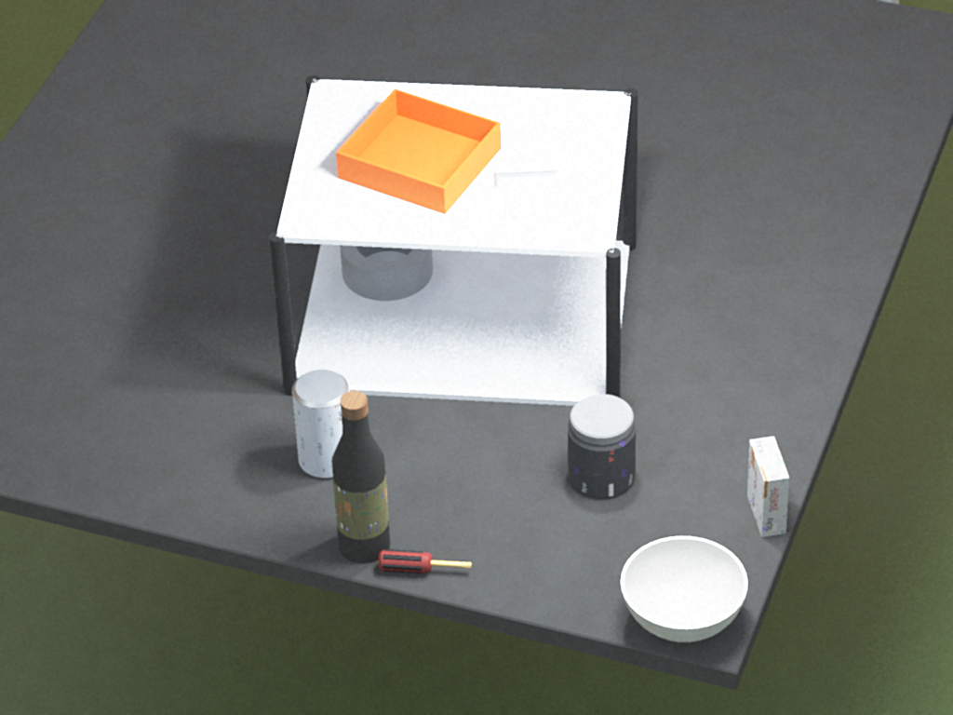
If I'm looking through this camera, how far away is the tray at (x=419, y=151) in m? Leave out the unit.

3.73

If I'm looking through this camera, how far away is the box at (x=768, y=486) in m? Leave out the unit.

3.53

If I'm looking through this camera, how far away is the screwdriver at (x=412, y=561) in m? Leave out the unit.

3.54

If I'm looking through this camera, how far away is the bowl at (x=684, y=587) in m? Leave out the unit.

3.52

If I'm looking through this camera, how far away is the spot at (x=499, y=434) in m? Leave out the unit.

3.72

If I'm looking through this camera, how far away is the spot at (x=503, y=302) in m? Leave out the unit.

3.89

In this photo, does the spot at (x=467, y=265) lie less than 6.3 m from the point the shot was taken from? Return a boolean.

true

